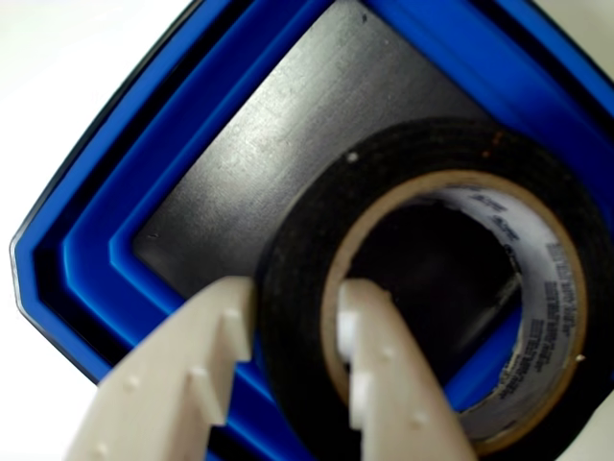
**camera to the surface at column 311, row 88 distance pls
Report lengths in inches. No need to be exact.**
6 inches

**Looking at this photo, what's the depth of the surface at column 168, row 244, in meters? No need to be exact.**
0.16 meters

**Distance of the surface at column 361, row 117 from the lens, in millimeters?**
145 millimeters

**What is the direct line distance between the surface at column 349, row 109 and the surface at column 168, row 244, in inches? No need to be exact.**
6 inches

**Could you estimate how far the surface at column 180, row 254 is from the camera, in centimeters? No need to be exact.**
16 centimeters

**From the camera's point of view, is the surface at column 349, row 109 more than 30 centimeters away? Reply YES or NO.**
NO

